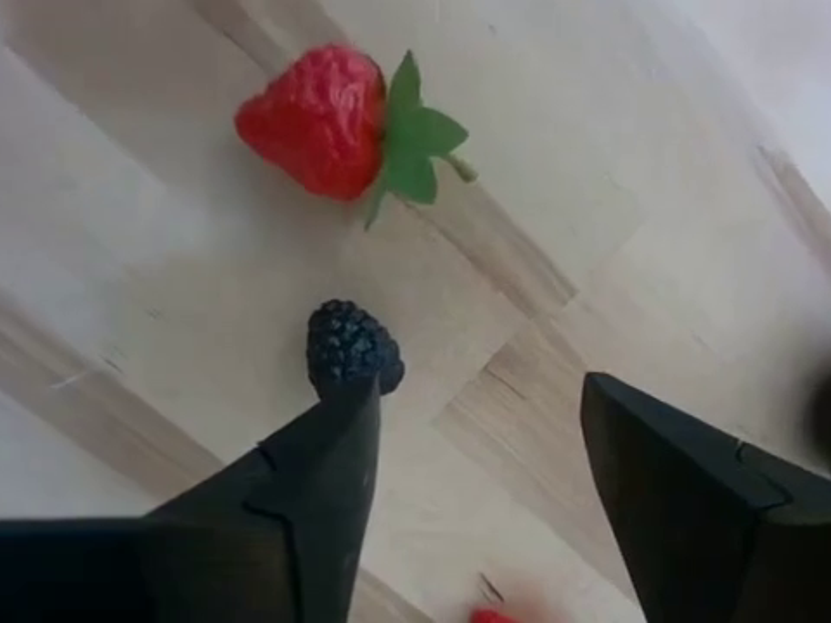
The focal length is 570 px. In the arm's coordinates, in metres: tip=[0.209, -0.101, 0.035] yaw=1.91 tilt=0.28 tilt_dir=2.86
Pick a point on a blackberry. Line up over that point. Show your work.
Blackberry: pixel (352, 352)
Where the gripper would land: (449, 351)
Offset right in the picture ~ -0.026 m
Offset up in the picture ~ 0.004 m
Picture right, in the arm's axes = (cos(yaw), sin(yaw)) = (cos(1.91), sin(1.91)) = (-0.333, 0.943)
Picture up, in the arm's axes = (-sin(yaw), cos(yaw)) = (-0.943, -0.333)
Move = offset right * picture right + offset up * picture up = -0.026 * (-0.333, 0.943) + 0.004 * (-0.943, -0.333) = (0.005, -0.026) m
New position = tip + move = (0.209, -0.101) + (0.005, -0.026) = (0.214, -0.127) m
Length of the move = sqrt(0.005**2 + (-0.026)**2) = 0.026 m
Lined up to begin with (within 0.02 m)? 0.026 >= 0.02, so no
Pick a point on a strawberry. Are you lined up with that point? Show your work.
Strawberry: pixel (348, 135)
Where the gripper would land: (449, 351)
Offset right in the picture ~ -0.026 m
Offset up in the picture ~ 0.052 m
Picture right, in the arm's axes = (cos(yaw), sin(yaw)) = (cos(1.91), sin(1.91)) = (-0.333, 0.943)
Picture up, in the arm's axes = (-sin(yaw), cos(yaw)) = (-0.943, -0.333)
Move = offset right * picture right + offset up * picture up = -0.026 * (-0.333, 0.943) + 0.052 * (-0.943, -0.333) = (-0.040, -0.042) m
New position = tip + move = (0.209, -0.101) + (-0.040, -0.042) = (0.169, -0.143) m
Length of the move = sqrt((-0.040)**2 + (-0.042)**2) = 0.058 m
Lined up (within 0.02 m)? 0.058 >= 0.02, so no
